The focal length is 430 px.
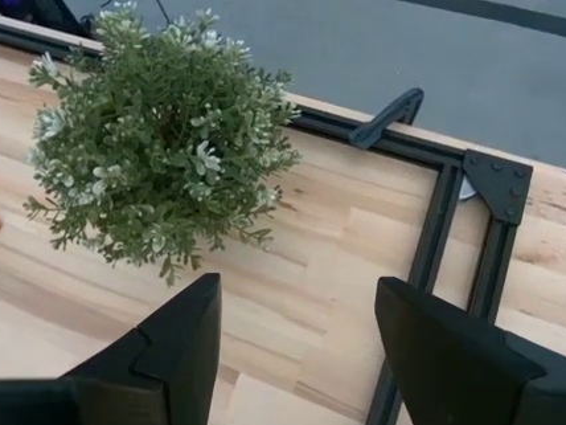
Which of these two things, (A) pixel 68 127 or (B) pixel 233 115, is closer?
(A) pixel 68 127

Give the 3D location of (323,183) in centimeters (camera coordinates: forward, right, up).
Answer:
(44.4, 4.0, 2.9)

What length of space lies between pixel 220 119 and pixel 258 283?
0.184 metres

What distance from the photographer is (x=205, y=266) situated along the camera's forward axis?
0.423 m

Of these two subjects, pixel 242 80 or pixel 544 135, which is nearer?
pixel 242 80

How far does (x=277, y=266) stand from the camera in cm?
42.0

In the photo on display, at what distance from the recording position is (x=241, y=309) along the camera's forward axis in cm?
40.9

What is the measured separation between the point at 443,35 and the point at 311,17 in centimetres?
45.1

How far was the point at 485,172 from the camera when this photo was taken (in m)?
0.414

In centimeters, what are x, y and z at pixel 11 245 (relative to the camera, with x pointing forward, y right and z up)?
(43.9, -29.1, -3.5)

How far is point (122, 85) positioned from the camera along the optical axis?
10.10 inches

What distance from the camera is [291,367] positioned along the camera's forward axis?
390 millimetres

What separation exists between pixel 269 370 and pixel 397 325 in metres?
0.319

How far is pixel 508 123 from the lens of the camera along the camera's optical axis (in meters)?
1.385

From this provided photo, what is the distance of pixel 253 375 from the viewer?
1.276 ft

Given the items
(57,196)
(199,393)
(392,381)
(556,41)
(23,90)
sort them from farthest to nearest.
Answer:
(556,41)
(23,90)
(392,381)
(57,196)
(199,393)

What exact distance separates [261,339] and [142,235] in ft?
0.587

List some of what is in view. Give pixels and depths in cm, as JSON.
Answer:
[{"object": "bushy potted plant", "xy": [164, 143], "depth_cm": 26.5}]
